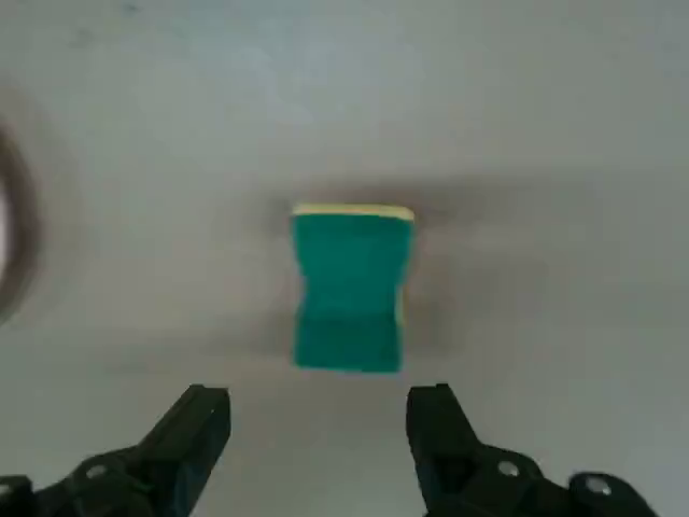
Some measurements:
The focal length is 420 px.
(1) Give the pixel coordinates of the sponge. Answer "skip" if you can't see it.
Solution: (352, 290)
